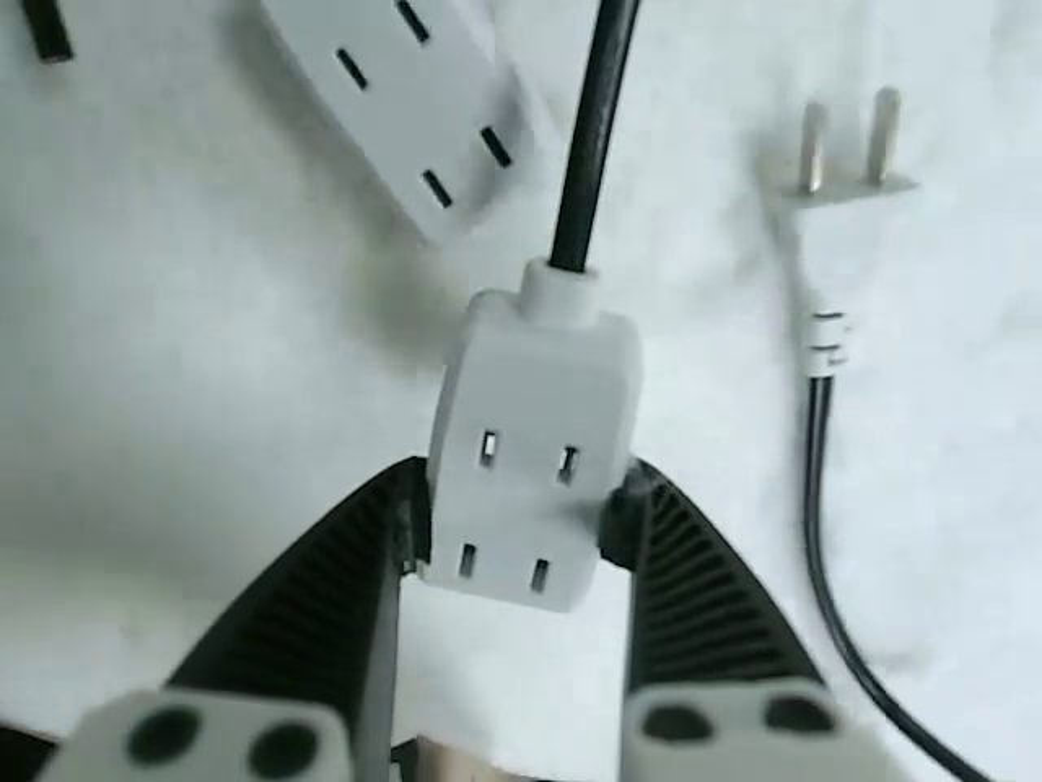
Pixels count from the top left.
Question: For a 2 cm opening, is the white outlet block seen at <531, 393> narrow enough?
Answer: no

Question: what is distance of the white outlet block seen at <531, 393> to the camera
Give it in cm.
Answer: 11.8 cm

